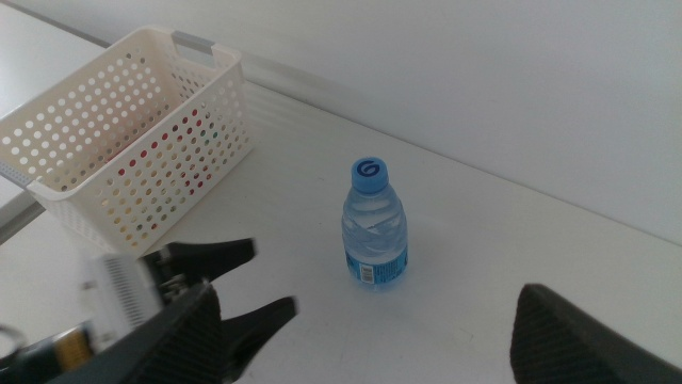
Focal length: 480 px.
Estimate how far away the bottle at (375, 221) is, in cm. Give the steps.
True span: about 5.9 cm
Edges: (342, 223), (405, 221)
Apparent span = sqrt((405 - 342)^2 + (223 - 221)^2) = 63 px
Depth = focal length * true span / apparent span = 480 * 5.9 / 63 = 45.0 cm
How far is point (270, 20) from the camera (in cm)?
68.4
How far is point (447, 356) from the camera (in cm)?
46.9
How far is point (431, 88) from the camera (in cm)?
58.8
